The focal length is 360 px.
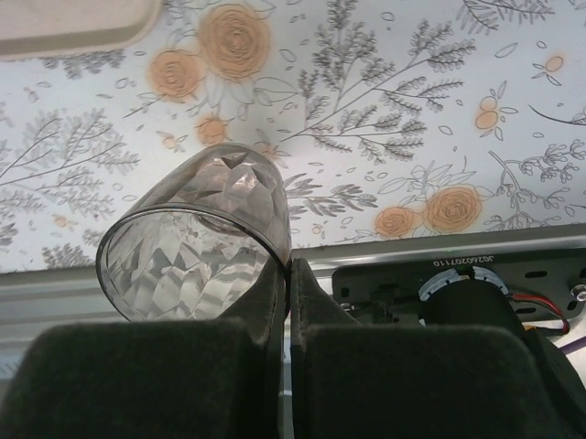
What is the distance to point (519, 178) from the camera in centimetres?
24.0

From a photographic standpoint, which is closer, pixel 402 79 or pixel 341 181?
pixel 402 79

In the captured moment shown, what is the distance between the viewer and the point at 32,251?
0.963 ft

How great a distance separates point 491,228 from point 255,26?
211 millimetres

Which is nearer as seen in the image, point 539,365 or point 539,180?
point 539,365

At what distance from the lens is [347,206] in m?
0.257

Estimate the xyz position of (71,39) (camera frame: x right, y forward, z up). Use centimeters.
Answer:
(-12.6, 20.1, 10.1)

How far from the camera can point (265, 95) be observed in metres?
0.216

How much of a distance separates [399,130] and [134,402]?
222 mm

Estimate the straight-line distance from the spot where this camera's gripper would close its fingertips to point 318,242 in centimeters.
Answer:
12.8

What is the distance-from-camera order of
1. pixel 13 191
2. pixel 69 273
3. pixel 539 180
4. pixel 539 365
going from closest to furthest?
pixel 539 365, pixel 539 180, pixel 13 191, pixel 69 273

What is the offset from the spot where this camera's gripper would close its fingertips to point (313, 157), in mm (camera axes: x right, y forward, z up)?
(14, 88, 59)

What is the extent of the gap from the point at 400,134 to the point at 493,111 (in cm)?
5.6

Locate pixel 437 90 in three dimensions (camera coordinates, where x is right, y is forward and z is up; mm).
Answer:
(84, 210, 75)

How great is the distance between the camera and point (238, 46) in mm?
202

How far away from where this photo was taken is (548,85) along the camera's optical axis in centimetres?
20.6

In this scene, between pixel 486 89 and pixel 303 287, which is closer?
pixel 303 287

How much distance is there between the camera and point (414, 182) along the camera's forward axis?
24.4 cm

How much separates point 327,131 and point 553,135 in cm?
14.1

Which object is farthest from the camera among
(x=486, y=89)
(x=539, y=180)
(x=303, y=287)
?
(x=539, y=180)

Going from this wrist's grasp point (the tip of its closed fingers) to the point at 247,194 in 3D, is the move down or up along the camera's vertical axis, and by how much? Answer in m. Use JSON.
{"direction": "up", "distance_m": 0.028}

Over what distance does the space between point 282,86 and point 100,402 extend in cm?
20.5

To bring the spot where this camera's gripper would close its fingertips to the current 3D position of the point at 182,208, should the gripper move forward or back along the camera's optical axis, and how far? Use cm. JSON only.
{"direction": "back", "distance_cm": 3.2}

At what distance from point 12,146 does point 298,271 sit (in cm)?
23.6

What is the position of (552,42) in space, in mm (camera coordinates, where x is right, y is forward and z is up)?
(140, 194, 96)

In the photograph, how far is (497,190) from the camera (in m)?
0.245

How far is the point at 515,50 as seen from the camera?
0.197m
